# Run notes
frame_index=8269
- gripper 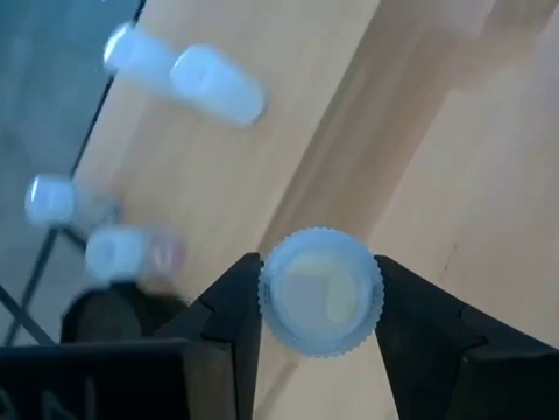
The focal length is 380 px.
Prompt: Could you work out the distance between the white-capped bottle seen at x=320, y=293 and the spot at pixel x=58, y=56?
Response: From the white-capped bottle seen at x=320, y=293 to the spot at pixel x=58, y=56 it is 227.1 centimeters.

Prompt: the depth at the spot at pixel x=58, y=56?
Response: The distance between the lens and the spot at pixel x=58, y=56 is 190.4 centimeters.

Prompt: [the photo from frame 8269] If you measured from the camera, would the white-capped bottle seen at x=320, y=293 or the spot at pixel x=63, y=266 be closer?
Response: Of the two, the white-capped bottle seen at x=320, y=293 and the spot at pixel x=63, y=266, the one nearest the camera is the white-capped bottle seen at x=320, y=293.

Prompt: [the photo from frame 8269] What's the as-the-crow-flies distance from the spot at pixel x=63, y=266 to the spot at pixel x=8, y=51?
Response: The vector from the spot at pixel x=63, y=266 to the spot at pixel x=8, y=51 has a length of 127.8 centimeters.

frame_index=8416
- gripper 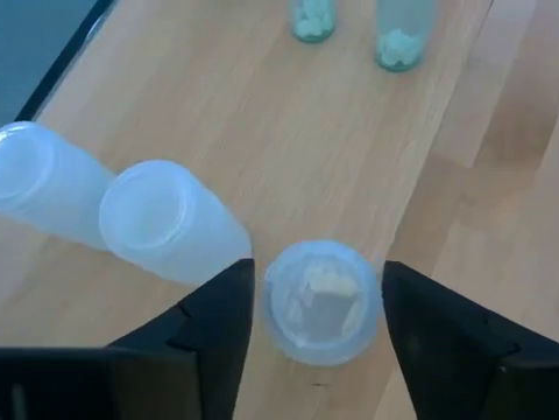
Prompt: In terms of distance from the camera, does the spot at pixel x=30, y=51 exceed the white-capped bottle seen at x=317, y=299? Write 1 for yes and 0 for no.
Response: 1

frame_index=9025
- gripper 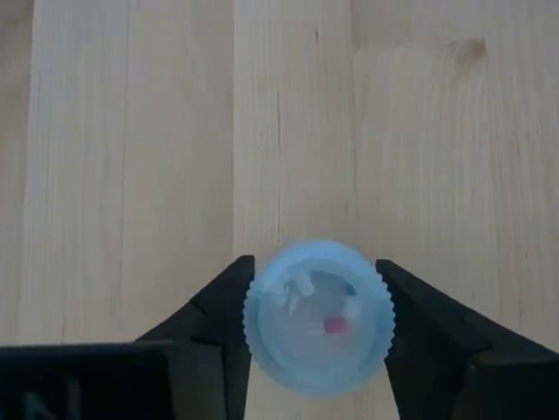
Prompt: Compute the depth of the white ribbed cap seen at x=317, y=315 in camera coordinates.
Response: From the viewpoint of this photo, the white ribbed cap seen at x=317, y=315 is 8.0 centimeters away.

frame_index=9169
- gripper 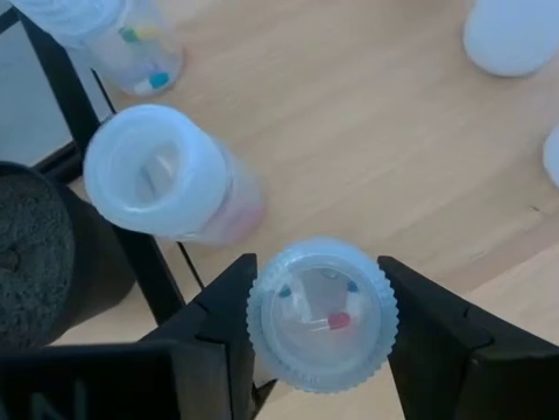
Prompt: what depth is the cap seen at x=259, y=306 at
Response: Measured from the camera, the cap seen at x=259, y=306 is 8.4 centimeters away.

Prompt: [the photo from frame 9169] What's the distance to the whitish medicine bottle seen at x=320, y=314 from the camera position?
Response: The estimated depth of the whitish medicine bottle seen at x=320, y=314 from the camera is 8.4 centimeters.

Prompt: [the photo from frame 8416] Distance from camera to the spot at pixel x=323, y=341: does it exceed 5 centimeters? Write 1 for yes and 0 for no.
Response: 1

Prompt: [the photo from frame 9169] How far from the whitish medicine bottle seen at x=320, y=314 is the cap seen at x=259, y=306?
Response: The actual distance between the cap seen at x=259, y=306 and the whitish medicine bottle seen at x=320, y=314 is close to 1.4 centimeters.

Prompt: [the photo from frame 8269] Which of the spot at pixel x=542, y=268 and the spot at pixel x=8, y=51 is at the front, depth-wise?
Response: Comparing how far the spot at pixel x=542, y=268 and the spot at pixel x=8, y=51 are from the camera, the nearer is the spot at pixel x=542, y=268.

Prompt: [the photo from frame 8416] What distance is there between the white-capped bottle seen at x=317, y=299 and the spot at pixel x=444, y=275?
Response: The real-world distance between the white-capped bottle seen at x=317, y=299 and the spot at pixel x=444, y=275 is approximately 22.7 centimeters.

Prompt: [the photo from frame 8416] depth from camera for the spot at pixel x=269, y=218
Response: The spot at pixel x=269, y=218 lies at roughly 16.6 centimeters from the camera.

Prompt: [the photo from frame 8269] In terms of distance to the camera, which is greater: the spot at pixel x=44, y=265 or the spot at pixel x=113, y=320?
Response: Between the spot at pixel x=44, y=265 and the spot at pixel x=113, y=320, the greater distance from the camera belongs to the spot at pixel x=44, y=265.

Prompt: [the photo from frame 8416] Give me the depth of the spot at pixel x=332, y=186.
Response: The photo places the spot at pixel x=332, y=186 at a depth of 16.5 centimeters.

